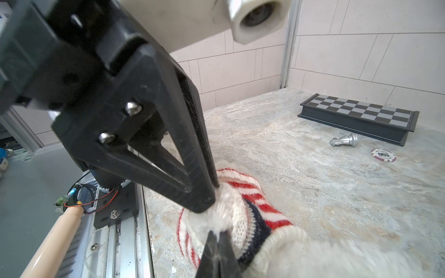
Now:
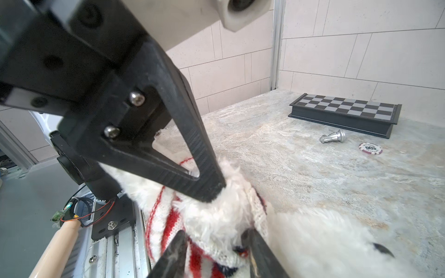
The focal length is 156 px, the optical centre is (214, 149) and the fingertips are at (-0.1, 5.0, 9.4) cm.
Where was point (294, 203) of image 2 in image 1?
[300, 206]
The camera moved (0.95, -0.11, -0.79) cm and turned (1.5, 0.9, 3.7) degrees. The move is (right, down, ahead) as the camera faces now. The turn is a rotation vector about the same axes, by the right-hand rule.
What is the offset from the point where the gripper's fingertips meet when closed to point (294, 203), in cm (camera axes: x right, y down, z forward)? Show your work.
Match in image 1: (300, 206)
Lens distortion: small
With the camera's turn undone = (300, 206) rotated by (-1.5, -0.9, -3.7) degrees = (301, 205)
Shift in x = 301 - 294 = 7 px, too small to triangulate
Depth by eye ≈ 27.9 cm
Right of the camera ≈ 14.3 cm
Down from the camera ≈ 9.1 cm
Offset = (right, down, depth) - fingertips = (14.3, 9.1, 27.9) - (-0.1, 5.0, 9.4) = (14.4, 4.1, 18.5) cm
Between the fingers? no
